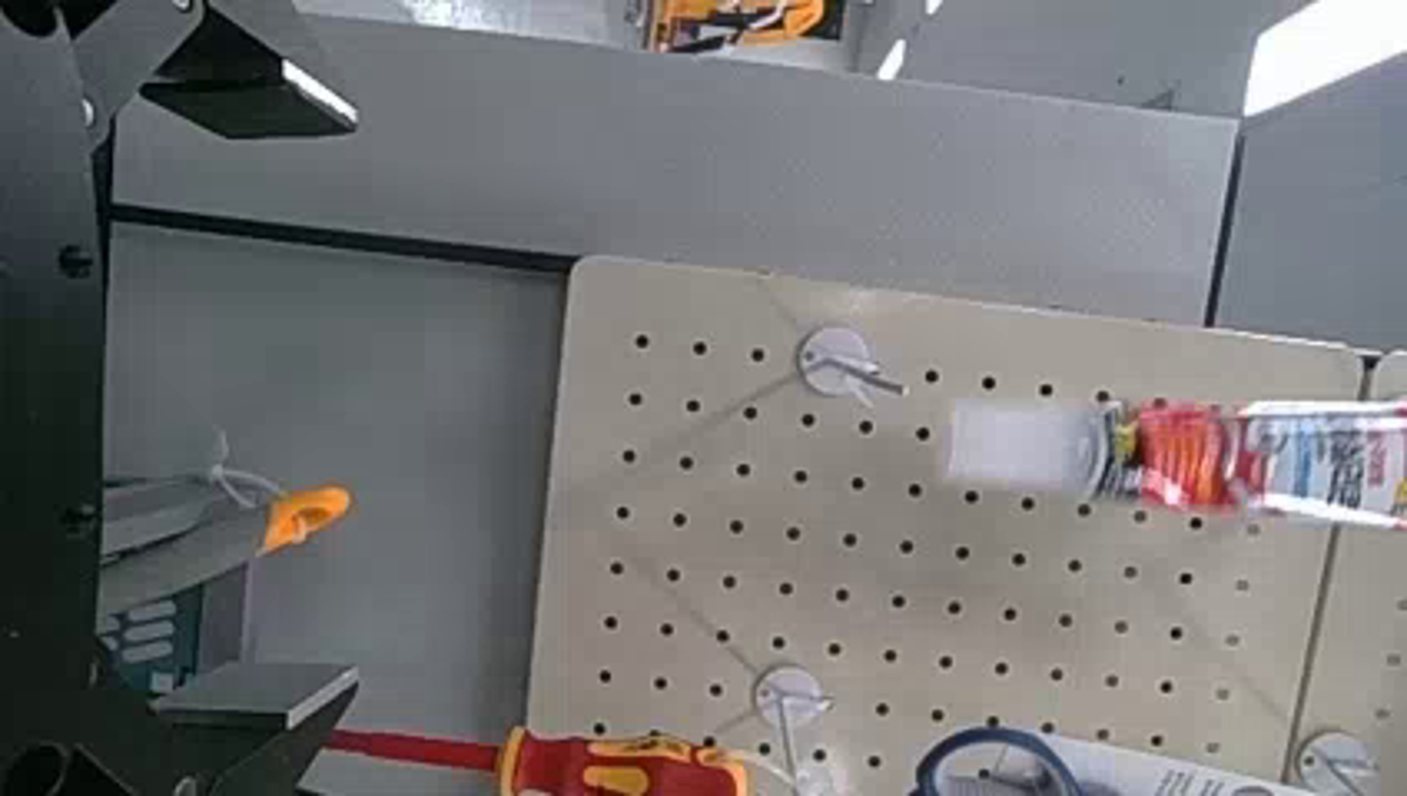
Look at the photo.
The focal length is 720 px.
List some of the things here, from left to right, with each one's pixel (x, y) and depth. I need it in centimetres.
- beige pegboard: [715, 522]; 36.2 cm
- white pegboard hook: [788, 698]; 36.7 cm
- white pegboard hook: [834, 359]; 35.4 cm

